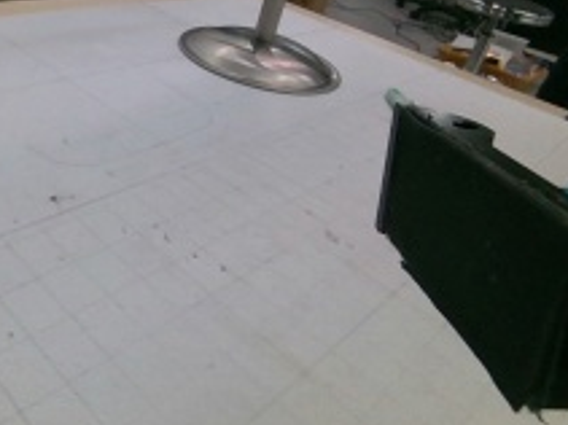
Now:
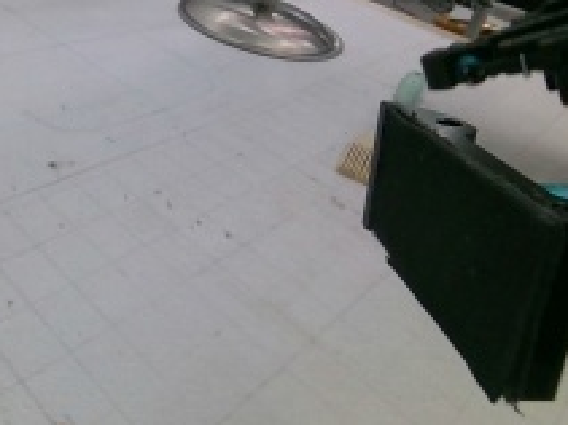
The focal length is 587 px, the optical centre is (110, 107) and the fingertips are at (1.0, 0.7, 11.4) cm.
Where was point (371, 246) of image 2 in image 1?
[365, 279]
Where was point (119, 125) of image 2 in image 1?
[119, 159]
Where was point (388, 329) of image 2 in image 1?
[379, 363]
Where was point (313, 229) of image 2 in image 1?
[307, 263]
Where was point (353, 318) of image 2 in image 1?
[345, 352]
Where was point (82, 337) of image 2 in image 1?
[79, 369]
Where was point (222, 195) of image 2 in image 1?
[218, 228]
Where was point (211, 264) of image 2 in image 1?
[206, 298]
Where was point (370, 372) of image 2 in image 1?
[360, 406]
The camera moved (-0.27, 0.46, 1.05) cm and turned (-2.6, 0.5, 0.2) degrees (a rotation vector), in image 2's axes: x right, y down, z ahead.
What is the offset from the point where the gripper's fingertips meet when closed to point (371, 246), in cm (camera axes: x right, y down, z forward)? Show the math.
Same point in image 1: (365, 279)
Lens distortion: small
With the camera's turn undone = (365, 279) rotated by (2.6, -0.5, -0.2) degrees = (356, 249)
Parallax in x = 356 - 371 = -15 px
Pixels from centre = 356 - 110 = 246 px
Depth = (focal length * move right - pixels from centre * move ahead) / parallax = (587 * (-0.27) - 246 * 1.05) / (-15) = (-158.49 - 258.3) / (-15) = -416.79 / (-15) = 27.8 cm
Right of the camera = (x - centre x) * depth / focal length = (371 - 110) * 27.8 / 587 = 12.4 cm
Down from the camera = (y - centre y) * depth / focal length = (246 - 107) * 27.8 / 587 = 6.6 cm
Offset = (right, down, depth) - fingertips = (12.4, 6.6, 27.8) - (1.0, 0.7, 11.4) = (11.4, 5.9, 16.4) cm
Between the fingers? no
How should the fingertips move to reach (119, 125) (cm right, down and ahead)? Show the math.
Same point in image 1: (119, 159)
Lens distortion: small
With the camera's turn undone = (119, 159) rotated by (2.6, -0.5, -0.2) degrees = (114, 132)
Parallax in y = 132 - 125 = 7 px, too small to triangulate
Depth by eye: about 33.5 cm
Right of the camera = (x - centre x) * depth / focal length = (119 - 110) * 33.5 / 587 = 0.5 cm
Down from the camera = (y - centre y) * depth / focal length = (125 - 107) * 33.5 / 587 = 1.0 cm
Offset = (right, down, depth) - fingertips = (0.5, 1.0, 33.5) - (1.0, 0.7, 11.4) = (-0.5, 0.3, 22.1) cm
Between the fingers? no
